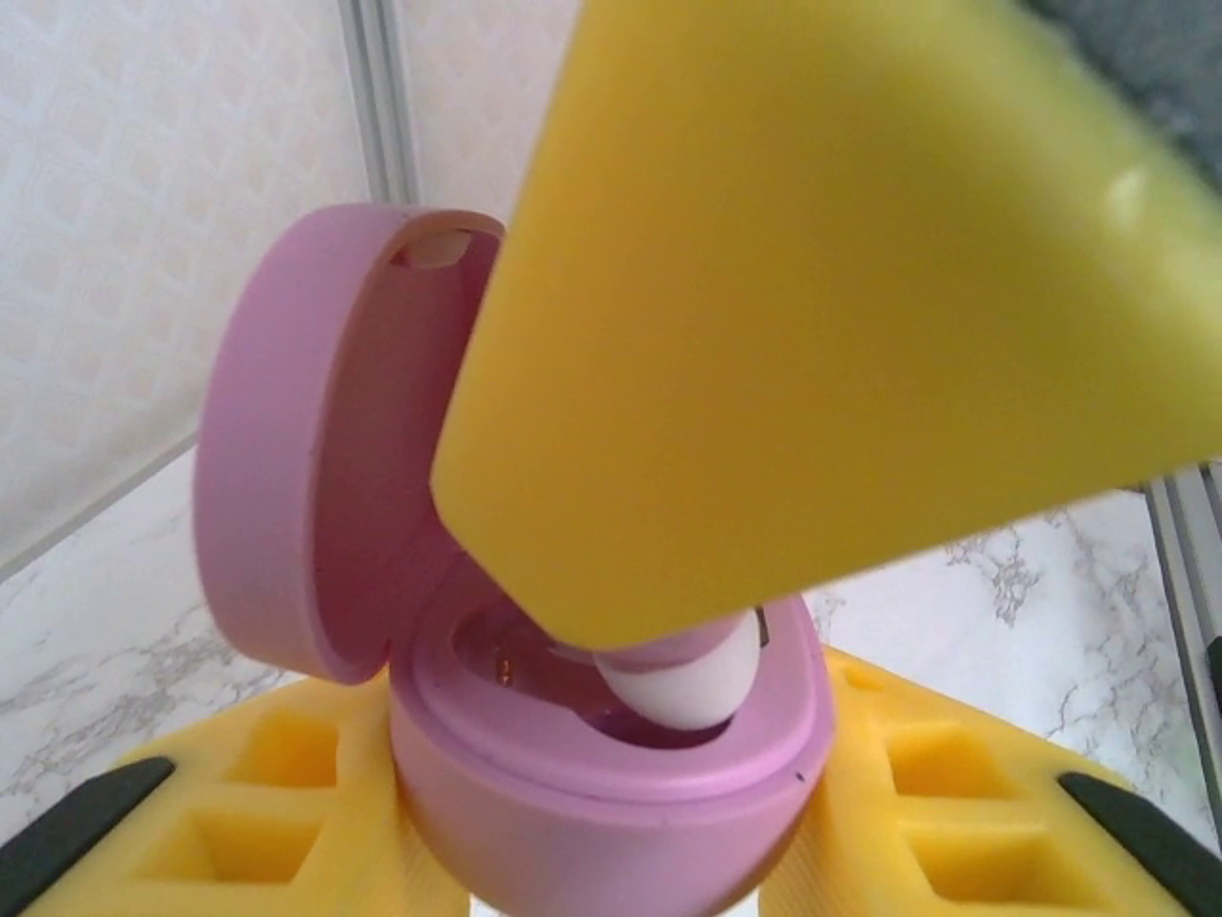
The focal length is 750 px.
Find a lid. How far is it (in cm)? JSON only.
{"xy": [333, 564], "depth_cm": 6.7}
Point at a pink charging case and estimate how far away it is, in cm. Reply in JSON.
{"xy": [566, 807], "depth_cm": 4.9}
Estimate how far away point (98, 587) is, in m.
0.474
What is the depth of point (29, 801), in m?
0.367
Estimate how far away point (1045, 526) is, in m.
0.546
